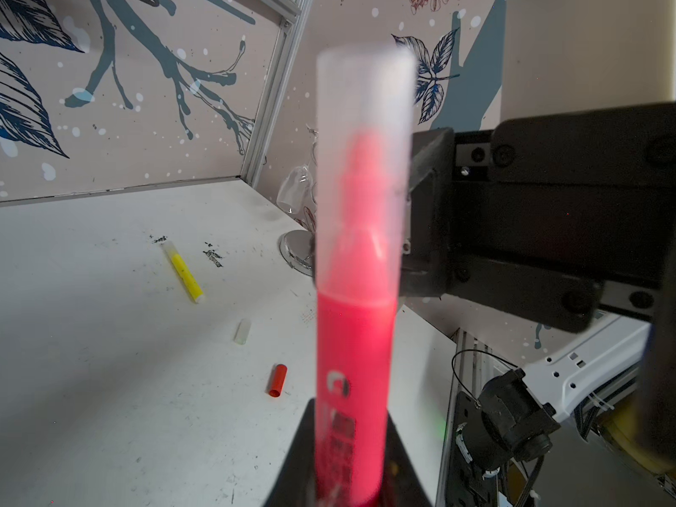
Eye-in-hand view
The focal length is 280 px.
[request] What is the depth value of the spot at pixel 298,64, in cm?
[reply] 72.3
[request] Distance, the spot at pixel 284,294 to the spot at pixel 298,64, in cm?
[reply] 55.6
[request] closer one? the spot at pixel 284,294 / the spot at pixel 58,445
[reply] spot at pixel 58,445
